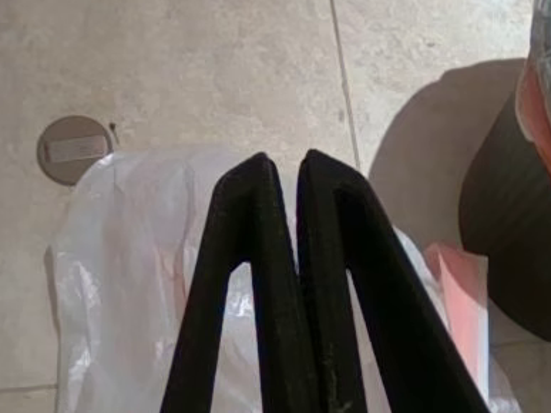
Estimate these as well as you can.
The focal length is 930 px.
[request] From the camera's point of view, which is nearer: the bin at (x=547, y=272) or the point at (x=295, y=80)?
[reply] bin at (x=547, y=272)
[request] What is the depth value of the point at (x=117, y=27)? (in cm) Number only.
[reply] 78
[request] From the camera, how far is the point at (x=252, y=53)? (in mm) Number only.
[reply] 786
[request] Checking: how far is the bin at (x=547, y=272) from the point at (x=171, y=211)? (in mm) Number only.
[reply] 259
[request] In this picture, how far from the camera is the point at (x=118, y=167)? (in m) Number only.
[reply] 0.67
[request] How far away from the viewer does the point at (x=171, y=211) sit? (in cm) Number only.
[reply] 66
